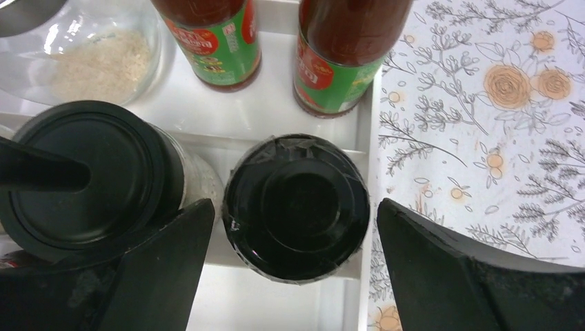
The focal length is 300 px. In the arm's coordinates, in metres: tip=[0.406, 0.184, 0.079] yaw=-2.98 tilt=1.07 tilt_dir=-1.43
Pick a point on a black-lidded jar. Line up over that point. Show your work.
Black-lidded jar: pixel (295, 212)
Spot straight below the gripper: (293, 205)
Offset right in the image ≈ -0.001 m
Offset up in the image ≈ -0.005 m
Image right, in the arm's axes = (cos(yaw), sin(yaw)) = (cos(-2.98), sin(-2.98)) = (-0.987, -0.161)
Image up, in the arm's axes = (-sin(yaw), cos(yaw)) = (0.161, -0.987)
Move = offset right * image right + offset up * image up = -0.001 * (-0.987, -0.161) + (-0.005) * (0.161, -0.987) = (0.000, 0.005) m
New position = tip + move = (0.406, 0.184) + (0.000, 0.005) = (0.406, 0.189) m
Length of the move = sqrt(0.000^2 + 0.005^2) = 0.005 m
Lined up already (within 0.02 m)? 0.005 < 0.02, so yes
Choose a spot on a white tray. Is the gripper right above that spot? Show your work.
White tray: pixel (218, 121)
Spot straight below the gripper: (293, 205)
Offset right in the image ≈ -0.057 m
Offset up in the image ≈ 0.070 m
Image right, in the arm's axes = (cos(yaw), sin(yaw)) = (cos(-2.98), sin(-2.98)) = (-0.987, -0.161)
Image up, in the arm's axes = (-sin(yaw), cos(yaw)) = (0.161, -0.987)
Move = offset right * image right + offset up * image up = -0.057 * (-0.987, -0.161) + 0.070 * (0.161, -0.987) = (0.068, -0.060) m
New position = tip + move = (0.406, 0.184) + (0.068, -0.060) = (0.474, 0.124) m
Length of the move = sqrt(0.068^2 + (-0.060)^2) = 0.091 m
Lined up (within 0.02 m)? 0.091 >= 0.02, so no
